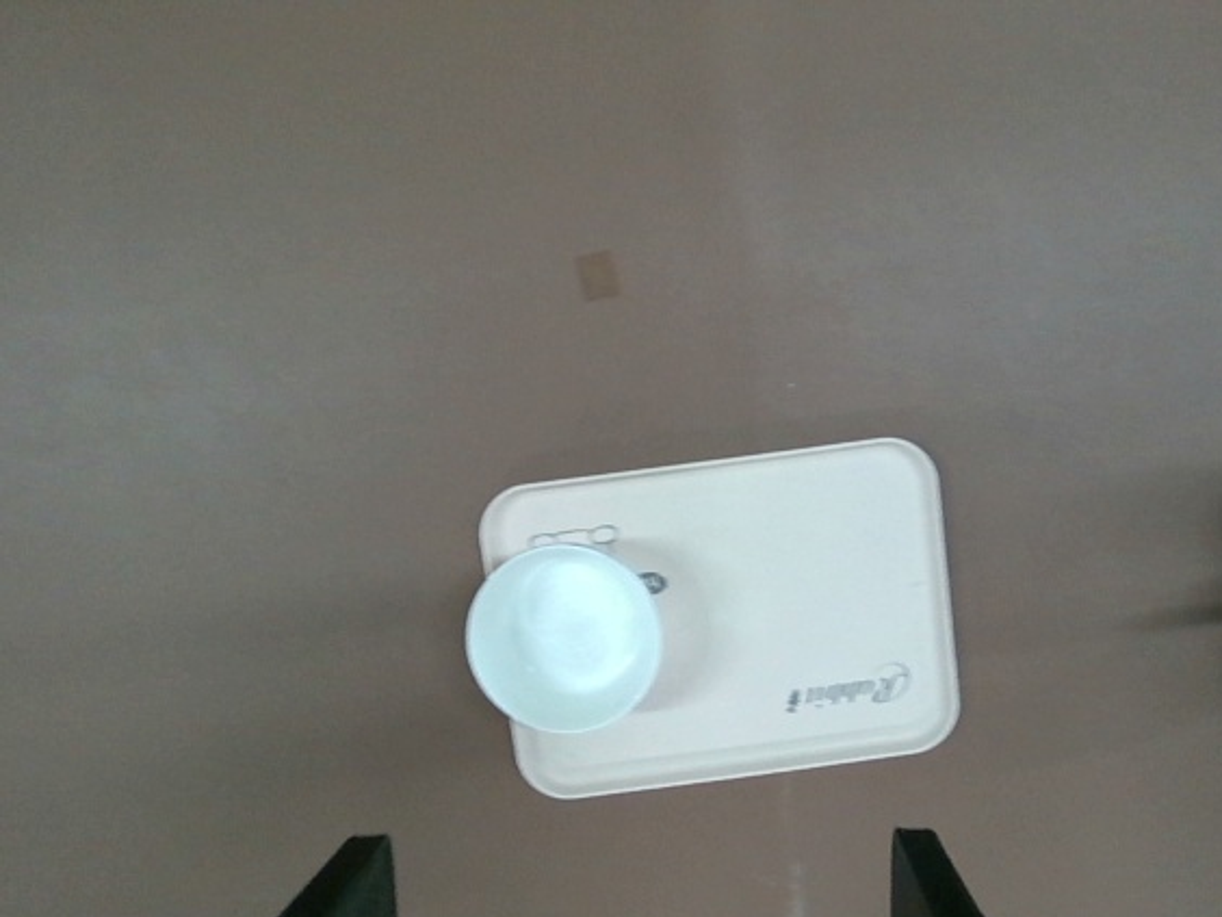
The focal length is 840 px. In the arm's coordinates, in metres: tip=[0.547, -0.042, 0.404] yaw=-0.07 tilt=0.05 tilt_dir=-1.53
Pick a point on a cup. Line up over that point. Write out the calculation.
Cup: at (566, 640)
Going straight down, the gripper lands at: (682, 537)
Offset right in the picture ≈ -0.079 m
Offset up in the picture ≈ -0.066 m
Picture right, in the arm's axes = (cos(yaw), sin(yaw)) = (cos(-0.07), sin(-0.07)) = (0.998, -0.070)
Picture up, in the arm's axes = (-sin(yaw), cos(yaw)) = (0.070, 0.998)
Move = offset right × picture right + offset up × picture up = -0.079 × (0.998, -0.070) + (-0.066) × (0.070, 0.998) = (-0.083, -0.060) m
Goal = tip + move = (0.547, -0.042) + (-0.083, -0.060) = (0.464, -0.102) m
Distance to move = √((-0.083)² + (-0.060)²) = 0.102 m
Lined up to begin with (within 0.02 m)? 0.102 ≥ 0.02, so no
